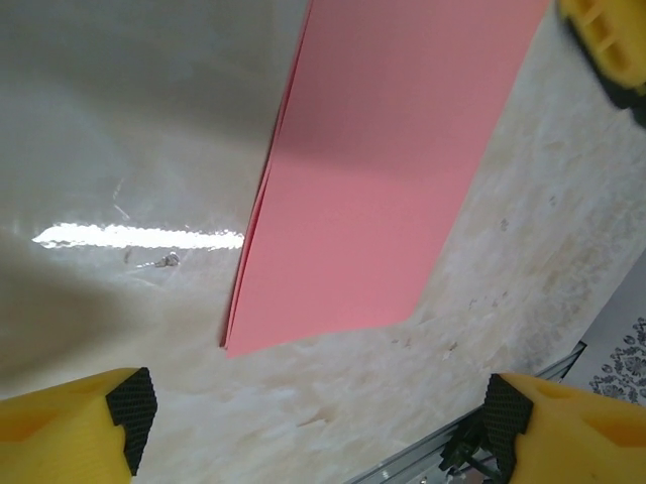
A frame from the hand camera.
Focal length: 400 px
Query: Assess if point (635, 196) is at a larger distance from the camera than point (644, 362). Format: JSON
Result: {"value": false}
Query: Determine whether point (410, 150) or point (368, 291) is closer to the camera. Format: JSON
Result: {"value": "point (410, 150)"}
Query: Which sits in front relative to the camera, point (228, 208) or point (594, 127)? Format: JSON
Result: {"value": "point (228, 208)"}
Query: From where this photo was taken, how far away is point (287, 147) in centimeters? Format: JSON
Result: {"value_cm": 10.5}
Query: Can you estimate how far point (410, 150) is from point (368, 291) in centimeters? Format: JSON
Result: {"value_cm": 6.0}
